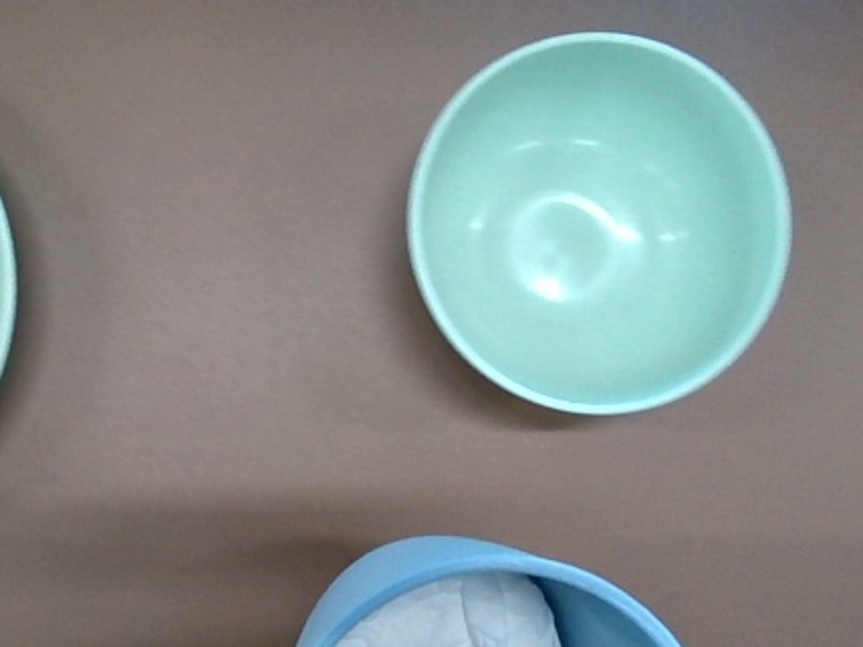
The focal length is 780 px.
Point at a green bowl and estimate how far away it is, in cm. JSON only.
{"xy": [599, 202], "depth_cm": 31.3}
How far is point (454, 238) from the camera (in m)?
0.303
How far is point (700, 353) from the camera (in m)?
0.287
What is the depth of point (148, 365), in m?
0.319
